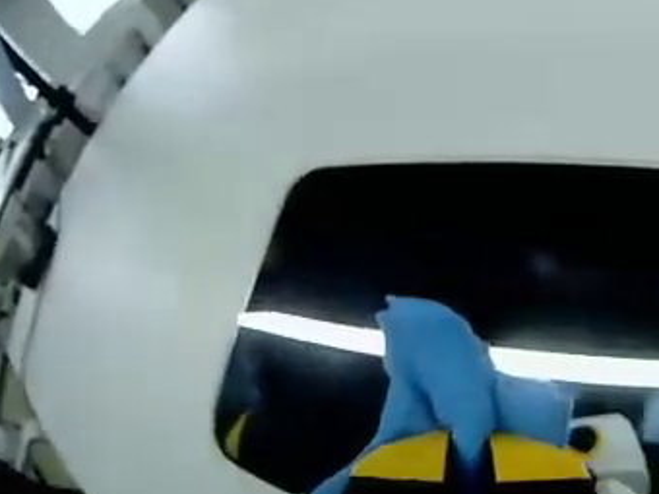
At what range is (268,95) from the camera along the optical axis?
12.25 inches

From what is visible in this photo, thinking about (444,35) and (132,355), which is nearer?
(444,35)

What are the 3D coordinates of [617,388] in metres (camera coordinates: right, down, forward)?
(0.087, 0.046, 0.099)

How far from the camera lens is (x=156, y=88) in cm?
53.7

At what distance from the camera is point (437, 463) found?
8.5 centimetres

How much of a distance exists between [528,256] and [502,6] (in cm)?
19.2

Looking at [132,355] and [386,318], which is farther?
[132,355]

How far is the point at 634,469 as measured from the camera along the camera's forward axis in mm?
83

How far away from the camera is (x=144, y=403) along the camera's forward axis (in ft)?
0.762

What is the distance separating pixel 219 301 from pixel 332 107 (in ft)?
0.449

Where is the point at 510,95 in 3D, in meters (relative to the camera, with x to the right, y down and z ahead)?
(0.088, -0.078, 0.182)

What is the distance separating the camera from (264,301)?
202mm

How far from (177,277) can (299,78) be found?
17.0 cm

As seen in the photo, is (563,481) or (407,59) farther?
(407,59)

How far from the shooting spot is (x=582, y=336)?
11.3 centimetres

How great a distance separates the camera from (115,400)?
0.835 feet

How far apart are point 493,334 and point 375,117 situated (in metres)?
0.146

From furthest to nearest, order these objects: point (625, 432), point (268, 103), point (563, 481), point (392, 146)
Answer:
point (268, 103) → point (392, 146) → point (625, 432) → point (563, 481)

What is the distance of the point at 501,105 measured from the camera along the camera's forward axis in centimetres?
18.2

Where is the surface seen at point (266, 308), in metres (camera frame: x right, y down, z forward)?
(-0.032, 0.030, 0.198)

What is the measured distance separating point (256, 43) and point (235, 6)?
0.762 feet

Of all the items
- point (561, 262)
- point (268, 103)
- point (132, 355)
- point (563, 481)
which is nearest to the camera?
point (563, 481)

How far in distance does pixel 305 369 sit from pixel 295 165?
12.5 cm
